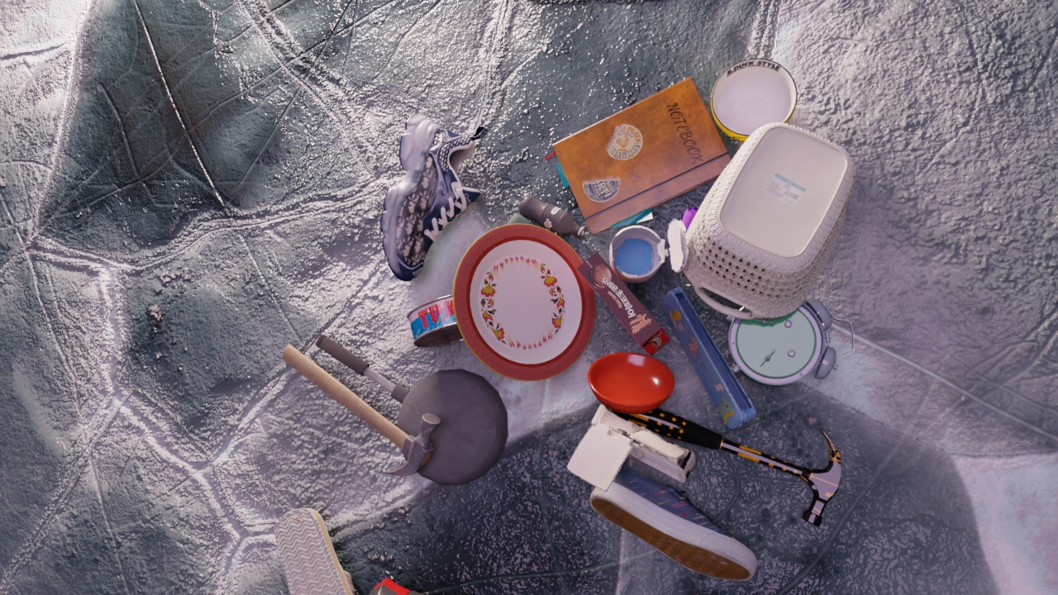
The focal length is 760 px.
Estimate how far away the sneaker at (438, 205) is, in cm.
119.3
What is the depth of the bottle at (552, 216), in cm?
116.5
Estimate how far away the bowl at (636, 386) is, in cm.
107.1
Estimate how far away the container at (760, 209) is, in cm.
99.8
